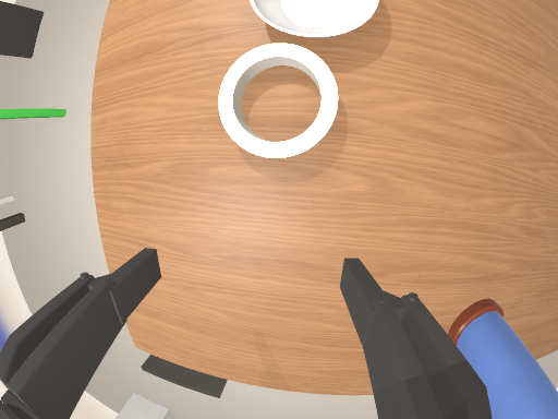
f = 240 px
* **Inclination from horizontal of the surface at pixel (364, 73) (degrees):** 0
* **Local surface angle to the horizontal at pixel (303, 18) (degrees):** 1
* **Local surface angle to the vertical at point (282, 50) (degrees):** 89
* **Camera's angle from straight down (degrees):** 17
